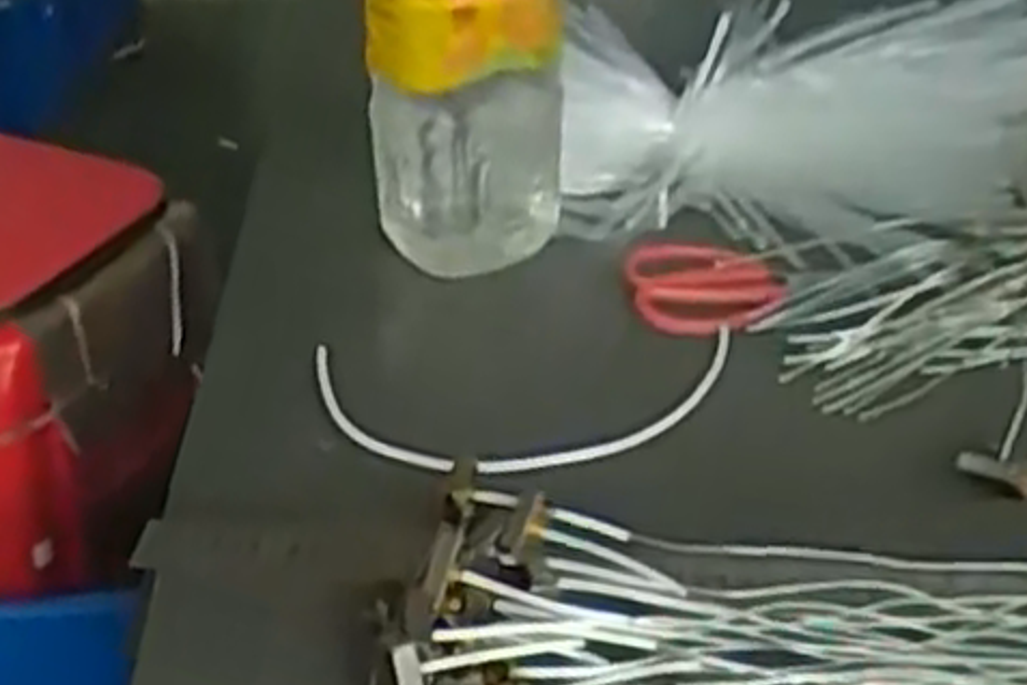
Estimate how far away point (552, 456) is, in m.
0.864
